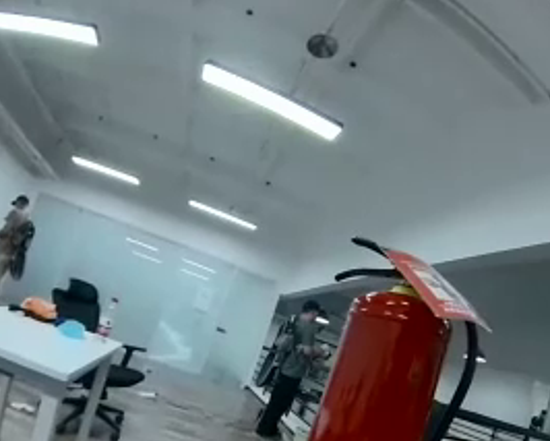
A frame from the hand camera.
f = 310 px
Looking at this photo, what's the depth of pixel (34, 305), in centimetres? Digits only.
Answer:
125.4
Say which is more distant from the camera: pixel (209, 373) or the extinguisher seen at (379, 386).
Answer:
pixel (209, 373)
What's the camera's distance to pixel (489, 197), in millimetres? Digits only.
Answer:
2436
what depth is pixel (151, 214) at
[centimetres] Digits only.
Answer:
601.9
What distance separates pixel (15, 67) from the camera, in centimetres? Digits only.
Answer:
341.2
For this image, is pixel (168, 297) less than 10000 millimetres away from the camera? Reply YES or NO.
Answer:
YES
